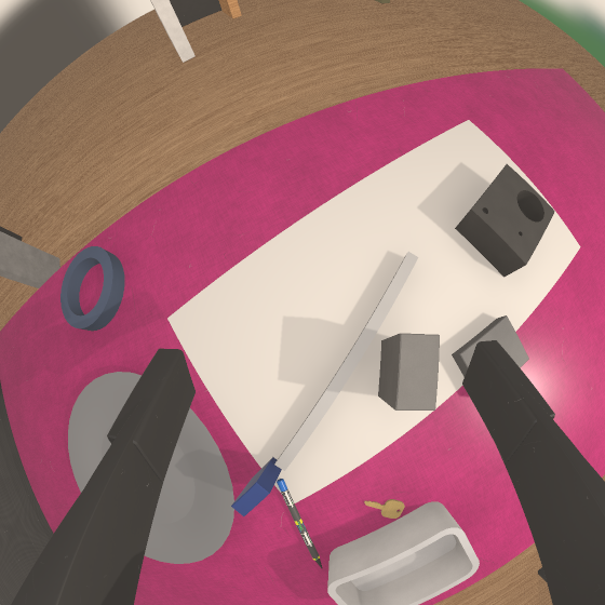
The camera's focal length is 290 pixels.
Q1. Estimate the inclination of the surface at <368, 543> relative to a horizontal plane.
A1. Around 90 degrees.

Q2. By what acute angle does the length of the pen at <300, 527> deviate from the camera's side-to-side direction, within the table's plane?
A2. Around 70 degrees.

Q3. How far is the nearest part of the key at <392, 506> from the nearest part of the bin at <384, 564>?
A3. Around 0.4 cm.

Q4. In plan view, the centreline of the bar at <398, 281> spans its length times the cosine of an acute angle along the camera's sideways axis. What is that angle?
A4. Around 57 degrees.

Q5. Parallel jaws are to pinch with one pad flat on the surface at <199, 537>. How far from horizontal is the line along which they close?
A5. Around 70 degrees.

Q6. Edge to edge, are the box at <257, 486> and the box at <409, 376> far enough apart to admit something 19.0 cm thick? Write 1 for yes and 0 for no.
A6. 0

